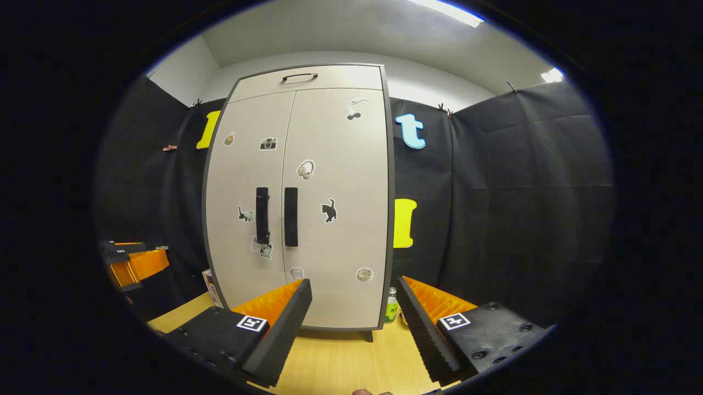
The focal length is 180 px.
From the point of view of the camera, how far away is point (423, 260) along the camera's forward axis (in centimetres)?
90.1

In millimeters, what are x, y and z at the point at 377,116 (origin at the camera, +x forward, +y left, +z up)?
(398, -64, 248)

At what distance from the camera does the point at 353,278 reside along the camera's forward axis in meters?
0.401

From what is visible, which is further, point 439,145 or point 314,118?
point 439,145

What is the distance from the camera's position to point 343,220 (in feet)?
1.301

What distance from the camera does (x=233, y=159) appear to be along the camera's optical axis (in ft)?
1.253

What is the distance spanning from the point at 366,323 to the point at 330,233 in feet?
1.149

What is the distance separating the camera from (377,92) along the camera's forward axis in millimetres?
398

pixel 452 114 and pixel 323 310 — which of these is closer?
pixel 323 310

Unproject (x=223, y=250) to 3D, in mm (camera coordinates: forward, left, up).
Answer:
(382, 364, -156)

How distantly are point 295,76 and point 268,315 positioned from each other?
61.6cm

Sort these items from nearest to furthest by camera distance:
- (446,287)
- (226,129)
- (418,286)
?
(418,286) < (226,129) < (446,287)

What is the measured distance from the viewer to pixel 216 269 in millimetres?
383

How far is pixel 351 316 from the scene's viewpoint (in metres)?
0.407

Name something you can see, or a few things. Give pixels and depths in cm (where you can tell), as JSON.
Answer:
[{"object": "wooden table", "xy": [340, 362]}, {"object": "stickered shoe cabinet", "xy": [329, 164], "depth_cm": 39.5}]

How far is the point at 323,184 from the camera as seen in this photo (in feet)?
1.294

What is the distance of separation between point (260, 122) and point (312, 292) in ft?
1.758

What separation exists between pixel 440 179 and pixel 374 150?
0.685 meters
